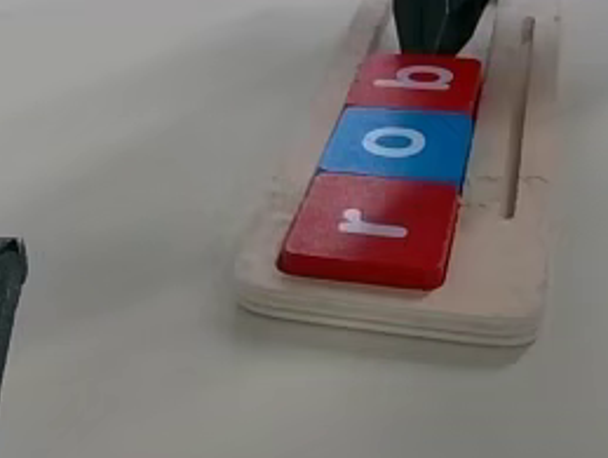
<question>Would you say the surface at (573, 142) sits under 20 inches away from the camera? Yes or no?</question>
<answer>yes</answer>
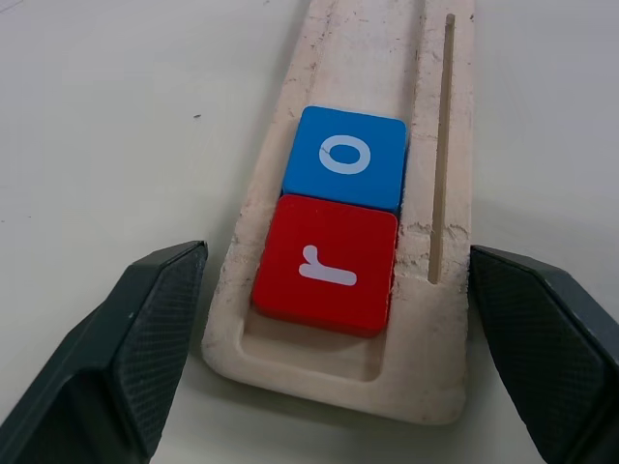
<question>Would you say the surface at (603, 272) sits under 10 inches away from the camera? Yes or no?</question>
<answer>yes</answer>
